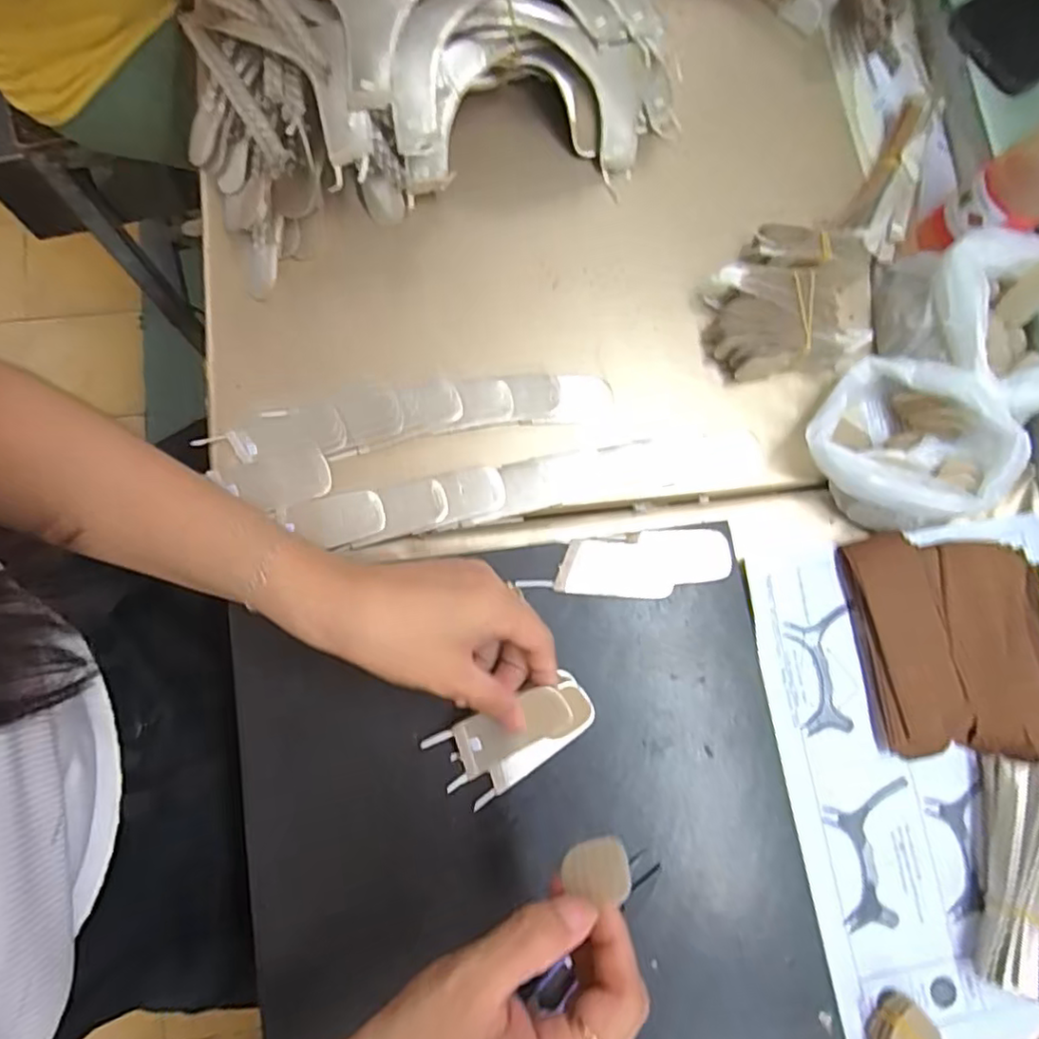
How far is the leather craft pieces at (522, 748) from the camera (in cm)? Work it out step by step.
Opposite edges: (446, 789), (591, 699)
Actual size ≈ 9.5 cm
Size in pixels = sqrt((591 - 446)^2 + (789 - 699)^2) = 171 px
Focal length ≈ 640 px
Depth = focal length * actual size / size in pixels = 640 * 9.5 / 171 = 35.6 cm
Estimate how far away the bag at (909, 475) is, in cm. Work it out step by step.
Opposite edges: (806, 444), (1030, 444)
Actual size ≈ 14.2 cm
Size in pixels = 1030 - 806 = 224 px
Depth = focal length * actual size / size in pixels = 640 * 14.2 / 224 = 40.6 cm
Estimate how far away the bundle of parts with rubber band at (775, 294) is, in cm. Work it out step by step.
Opposite edges: (699, 299), (871, 299)
Actual size ≈ 11.6 cm
Size in pixels = 871 - 699 = 172 px
Depth = focal length * actual size / size in pixels = 640 * 11.6 / 172 = 43.2 cm
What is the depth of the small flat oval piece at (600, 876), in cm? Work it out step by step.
Opposite edges: (558, 874), (631, 874)
Actual size ≈ 3.0 cm
Size in pixels = 631 - 558 = 73 px
Depth = focal length * actual size / size in pixels = 640 * 3.0 / 73 = 26.3 cm
